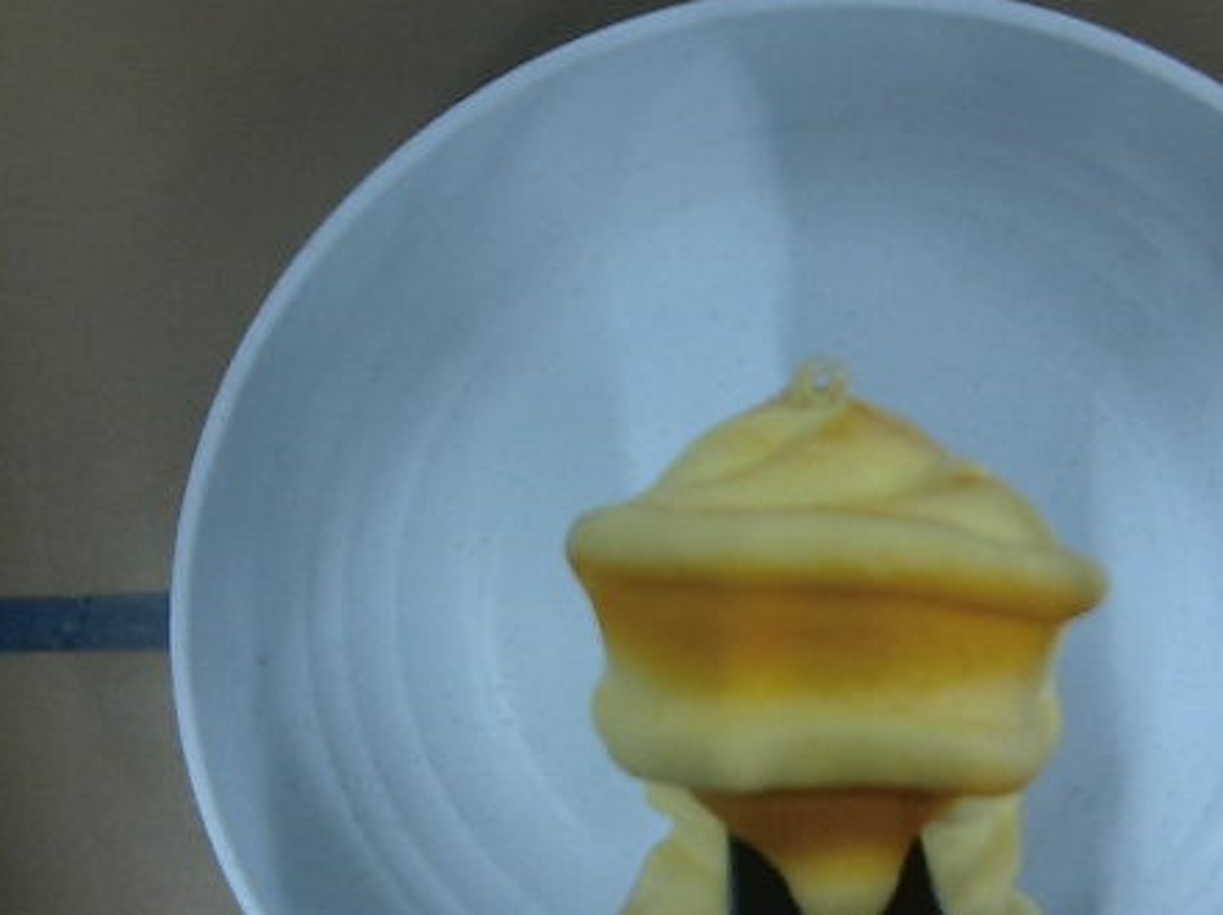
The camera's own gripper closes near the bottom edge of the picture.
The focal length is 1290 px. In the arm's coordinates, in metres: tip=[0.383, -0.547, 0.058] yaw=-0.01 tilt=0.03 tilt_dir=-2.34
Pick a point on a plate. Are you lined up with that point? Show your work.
Plate: at (1066, 256)
Where the gripper would land: (801, 706)
Offset right in the picture ≈ 0.043 m
Offset up in the picture ≈ 0.076 m
Picture right, in the arm's axes = (cos(yaw), sin(yaw)) = (cos(-0.01), sin(-0.01)) = (1.000, -0.010)
Picture up, in the arm's axes = (-sin(yaw), cos(yaw)) = (0.010, 1.000)
Move = offset right × picture right + offset up × picture up = 0.043 × (1.000, -0.010) + 0.076 × (0.010, 1.000) = (0.044, 0.076) m
New position = tip + move = (0.383, -0.547) + (0.044, 0.076) = (0.427, -0.471) m
Length of the move = √(0.044² + 0.076²) = 0.088 m
Lined up (within 0.02 m)? 0.088 ≥ 0.02, so no
